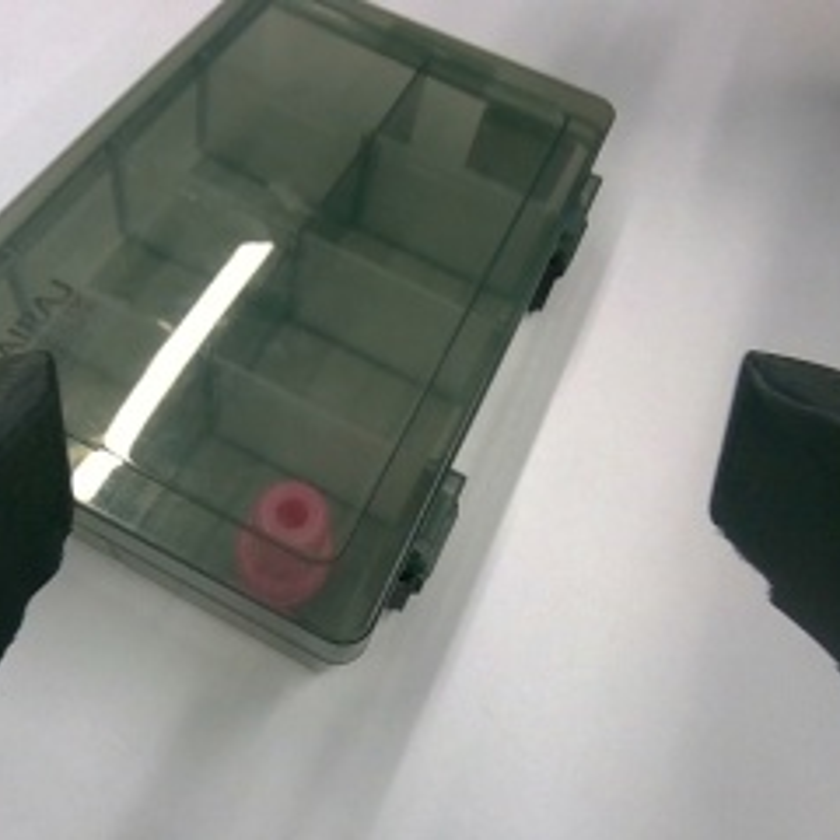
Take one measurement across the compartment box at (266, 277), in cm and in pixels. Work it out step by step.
Actual span ~ 13.3 cm
Edges: (55, 162), (482, 395)
Span in the image = sqrt((482 - 55)**2 + (395 - 162)**2) = 486 px
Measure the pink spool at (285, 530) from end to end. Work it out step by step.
Actual span ~ 3.0 cm
Edges: (285, 481), (285, 610)
Span in the image = 610 - 481 = 129 px
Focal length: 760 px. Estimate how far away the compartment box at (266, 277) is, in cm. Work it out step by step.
Distance from the camera = focal length * actual span / span in the image = 760 * 13.3 / 486 = 20.8 cm
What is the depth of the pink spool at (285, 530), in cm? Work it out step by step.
Distance from the camera = focal length * actual span / span in the image = 760 * 3.0 / 129 = 17.7 cm
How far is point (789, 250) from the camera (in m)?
0.297
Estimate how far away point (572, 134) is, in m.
0.240
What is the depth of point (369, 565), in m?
0.167
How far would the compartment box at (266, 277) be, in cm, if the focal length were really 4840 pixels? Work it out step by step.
Distance from the camera = focal length * actual span / span in the image = 4840 * 13.3 / 486 = 132.5 cm
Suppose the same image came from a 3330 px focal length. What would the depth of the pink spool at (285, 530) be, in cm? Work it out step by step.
Distance from the camera = focal length * actual span / span in the image = 3330 * 3.0 / 129 = 77.4 cm
